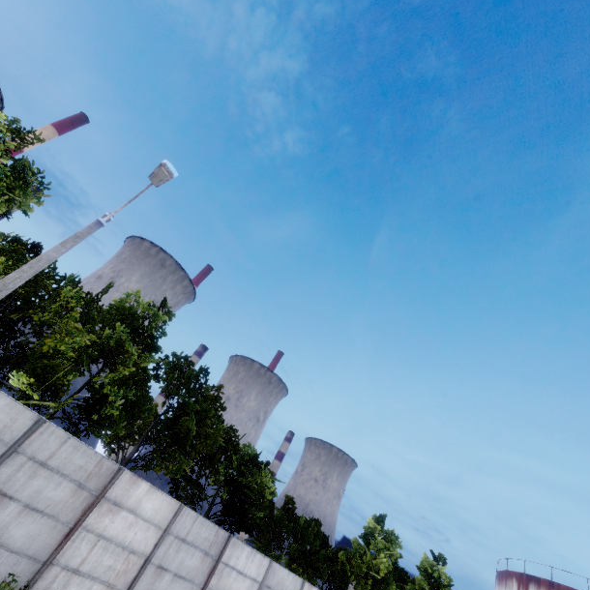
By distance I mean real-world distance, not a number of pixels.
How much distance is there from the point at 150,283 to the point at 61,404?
234 feet

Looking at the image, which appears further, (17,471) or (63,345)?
(63,345)

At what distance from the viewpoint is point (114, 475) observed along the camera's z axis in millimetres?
10176

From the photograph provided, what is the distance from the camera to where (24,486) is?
8639 mm

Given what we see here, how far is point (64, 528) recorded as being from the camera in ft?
30.0

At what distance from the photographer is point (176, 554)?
449 inches

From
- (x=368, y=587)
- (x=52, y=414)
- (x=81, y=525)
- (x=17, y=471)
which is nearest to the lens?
(x=17, y=471)

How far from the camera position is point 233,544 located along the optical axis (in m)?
13.1

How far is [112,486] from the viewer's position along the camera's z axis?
10221mm

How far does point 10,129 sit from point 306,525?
91.0ft

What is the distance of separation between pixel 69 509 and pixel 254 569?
8.88 m

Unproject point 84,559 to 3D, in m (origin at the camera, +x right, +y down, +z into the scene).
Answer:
(-6.56, 8.28, 9.45)

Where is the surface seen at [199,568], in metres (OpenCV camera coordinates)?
(-3.75, 10.79, 11.95)

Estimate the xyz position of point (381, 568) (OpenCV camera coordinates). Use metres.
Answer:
(6.76, 21.36, 23.74)

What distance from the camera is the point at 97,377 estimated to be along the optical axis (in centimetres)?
1278

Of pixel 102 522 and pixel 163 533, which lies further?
pixel 163 533

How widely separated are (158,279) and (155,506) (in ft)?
246

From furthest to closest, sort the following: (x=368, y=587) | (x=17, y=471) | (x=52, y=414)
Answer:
(x=368, y=587) → (x=52, y=414) → (x=17, y=471)

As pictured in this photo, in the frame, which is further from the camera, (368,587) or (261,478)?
(368,587)

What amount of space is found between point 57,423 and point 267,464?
55.1 m

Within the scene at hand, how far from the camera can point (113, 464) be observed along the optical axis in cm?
1018

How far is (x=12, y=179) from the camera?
1233 centimetres

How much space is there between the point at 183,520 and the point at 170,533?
1.78 ft
